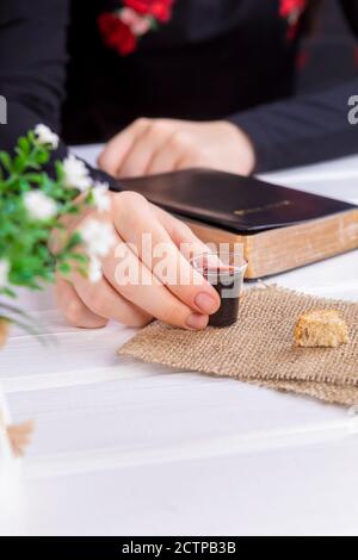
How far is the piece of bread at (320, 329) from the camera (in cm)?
67.1
